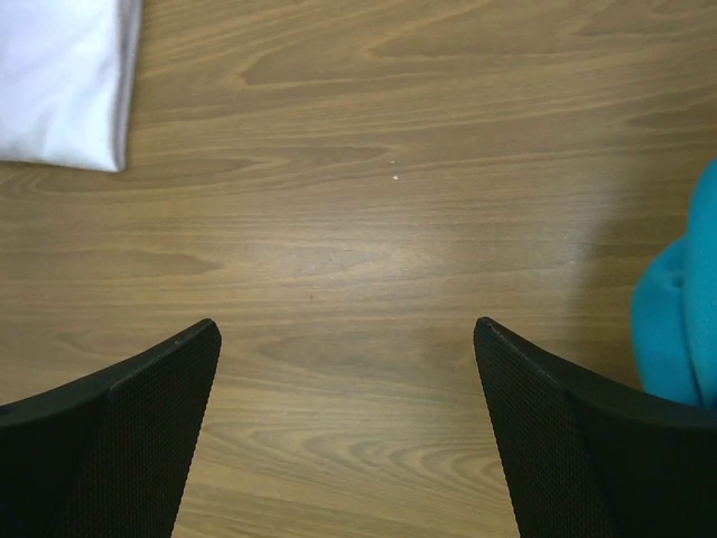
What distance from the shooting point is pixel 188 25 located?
14.40 inches

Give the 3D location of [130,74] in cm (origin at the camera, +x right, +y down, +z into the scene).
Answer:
(-20.6, -17.5, 38.7)

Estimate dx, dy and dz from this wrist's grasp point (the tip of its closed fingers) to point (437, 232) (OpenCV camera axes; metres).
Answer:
(0.056, -0.045, 0.139)

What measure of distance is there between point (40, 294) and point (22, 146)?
5.55 inches

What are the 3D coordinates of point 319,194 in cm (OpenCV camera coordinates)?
(-3.0, -5.6, 31.8)

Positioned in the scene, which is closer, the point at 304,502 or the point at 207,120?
the point at 304,502

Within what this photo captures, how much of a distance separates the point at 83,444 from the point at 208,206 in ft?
0.969

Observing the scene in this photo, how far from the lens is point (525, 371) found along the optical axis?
0.102m

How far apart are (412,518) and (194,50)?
1.293ft

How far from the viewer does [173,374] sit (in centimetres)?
11.3

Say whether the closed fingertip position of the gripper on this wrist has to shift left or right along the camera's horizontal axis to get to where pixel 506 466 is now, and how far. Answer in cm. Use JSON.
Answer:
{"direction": "right", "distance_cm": 4.5}

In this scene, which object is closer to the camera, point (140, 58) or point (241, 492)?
point (241, 492)

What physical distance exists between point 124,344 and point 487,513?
0.315 m

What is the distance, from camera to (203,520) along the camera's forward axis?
34.4 centimetres

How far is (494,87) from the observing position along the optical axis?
10.97 inches

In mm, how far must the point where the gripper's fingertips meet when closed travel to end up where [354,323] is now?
158

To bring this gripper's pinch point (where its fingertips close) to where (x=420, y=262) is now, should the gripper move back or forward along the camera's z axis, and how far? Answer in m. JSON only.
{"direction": "forward", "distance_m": 0.142}

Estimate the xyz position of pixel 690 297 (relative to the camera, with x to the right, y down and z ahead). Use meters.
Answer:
(0.099, 0.008, 0.131)

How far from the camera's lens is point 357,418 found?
0.302m

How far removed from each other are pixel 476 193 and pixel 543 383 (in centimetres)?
20.5

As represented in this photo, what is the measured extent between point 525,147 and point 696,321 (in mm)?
168

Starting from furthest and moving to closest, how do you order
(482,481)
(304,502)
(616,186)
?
(304,502) → (482,481) → (616,186)

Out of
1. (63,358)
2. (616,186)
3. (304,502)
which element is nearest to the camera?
(616,186)

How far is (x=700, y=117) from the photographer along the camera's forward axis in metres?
0.240

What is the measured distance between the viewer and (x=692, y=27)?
0.242m

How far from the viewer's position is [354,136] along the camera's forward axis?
1.019 feet

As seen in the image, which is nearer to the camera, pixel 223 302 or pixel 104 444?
pixel 104 444
